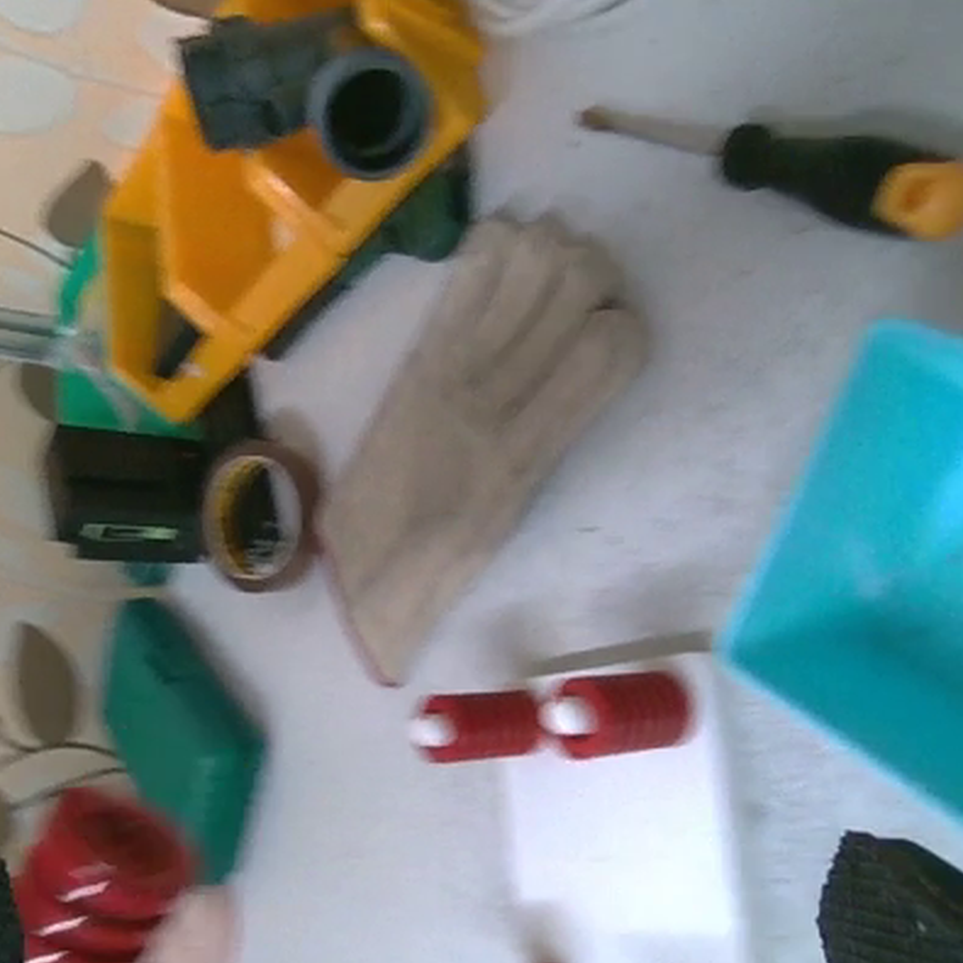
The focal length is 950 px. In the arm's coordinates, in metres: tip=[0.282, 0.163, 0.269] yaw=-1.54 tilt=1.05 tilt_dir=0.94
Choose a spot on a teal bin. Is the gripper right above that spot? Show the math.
Teal bin: at (961, 598)
Going straight down, the gripper lands: right of the picture
Error right in the picture ≈ -0.061 m
Error up in the picture ≈ 0.042 m
Picture right, in the arm's axes = (cos(yaw), sin(yaw)) = (cos(-1.54), sin(-1.54)) = (0.031, -1.000)
Picture up, in the arm's axes = (-sin(yaw), cos(yaw)) = (1.000, 0.031)
Move = error right × picture right + error up × picture up = -0.061 × (0.031, -1.000) + 0.042 × (1.000, 0.031) = (0.040, 0.062) m
New position = tip + move = (0.282, 0.163) + (0.040, 0.062) = (0.322, 0.225) m
Length of the move = √(0.040² + 0.062²) = 0.074 m
Lined up (within 0.02 m)? 0.074 ≥ 0.02, so no
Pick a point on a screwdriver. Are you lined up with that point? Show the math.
Screwdriver: at (874, 184)
Going straight down, the gripper lands: right of the picture
Error right in the picture ≈ -0.066 m
Error up in the picture ≈ 0.171 m
Picture right, in the arm's axes = (cos(yaw), sin(yaw)) = (cos(-1.54), sin(-1.54)) = (0.031, -1.000)
Picture up, in the arm's axes = (-sin(yaw), cos(yaw)) = (1.000, 0.031)
Move = error right × picture right + error up × picture up = -0.066 × (0.031, -1.000) + 0.171 × (1.000, 0.031) = (0.169, 0.071) m
New position = tip + move = (0.282, 0.163) + (0.169, 0.071) = (0.451, 0.234) m
Length of the move = √(0.169² + 0.071²) = 0.183 m
Lined up (within 0.02 m)? 0.183 ≥ 0.02, so no
